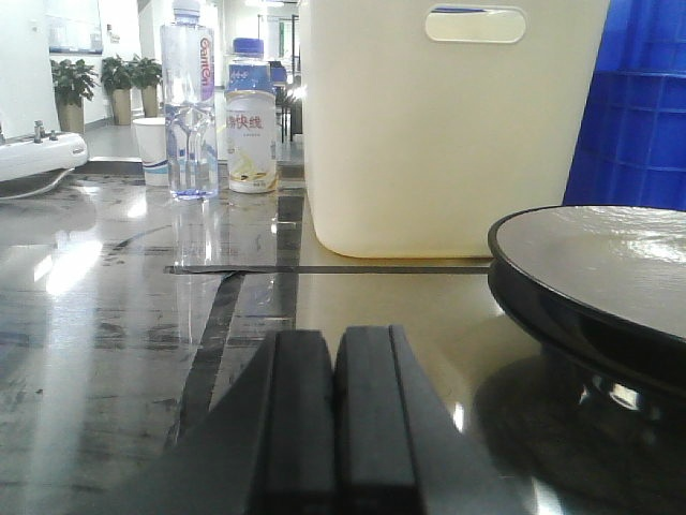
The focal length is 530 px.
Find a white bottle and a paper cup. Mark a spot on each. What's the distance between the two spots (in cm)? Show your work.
White bottle: pixel (252, 118), depth ≈ 64.5 cm
Paper cup: pixel (150, 150), depth ≈ 68.4 cm
Offset across the image ≈ 14.1 cm
Depth offset = 68.4 - 64.5 = 3.9 cm
Straight-line distance = sqrt(offset across the image^2 + depth offset^2) = sqrt(14.1^2 + 3.9^2) = 14.6 cm
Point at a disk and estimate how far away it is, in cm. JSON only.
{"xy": [600, 258], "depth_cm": 31.6}
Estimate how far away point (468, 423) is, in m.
0.256
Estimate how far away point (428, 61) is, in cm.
40.2
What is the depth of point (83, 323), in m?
0.336
